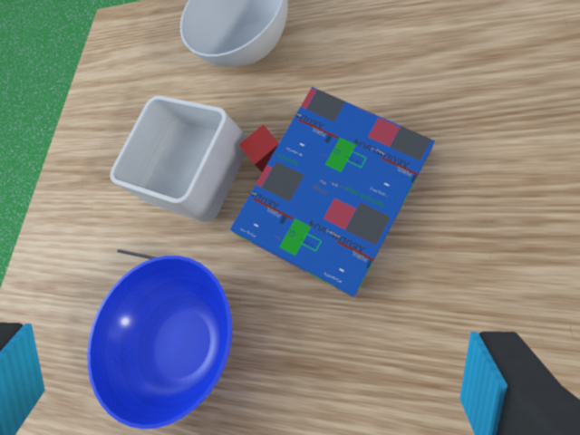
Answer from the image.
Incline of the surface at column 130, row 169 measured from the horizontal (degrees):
90
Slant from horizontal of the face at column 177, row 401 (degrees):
44
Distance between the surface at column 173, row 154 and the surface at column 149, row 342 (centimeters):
19.6
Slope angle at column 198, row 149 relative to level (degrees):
0
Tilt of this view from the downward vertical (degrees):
31
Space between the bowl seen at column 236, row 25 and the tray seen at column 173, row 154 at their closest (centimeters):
4.9
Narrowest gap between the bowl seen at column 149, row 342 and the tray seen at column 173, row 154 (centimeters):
4.6
